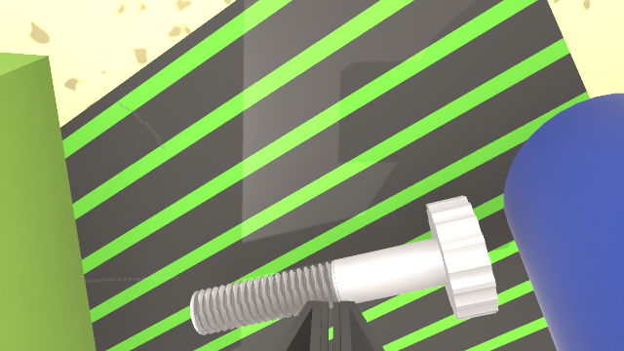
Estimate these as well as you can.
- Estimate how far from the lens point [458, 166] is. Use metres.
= 0.13
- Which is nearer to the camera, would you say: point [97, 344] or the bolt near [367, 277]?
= bolt near [367, 277]
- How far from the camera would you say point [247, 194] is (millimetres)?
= 132
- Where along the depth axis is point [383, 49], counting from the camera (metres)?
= 0.11
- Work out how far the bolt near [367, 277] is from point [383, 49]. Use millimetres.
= 54
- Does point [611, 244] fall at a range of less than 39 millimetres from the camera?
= no
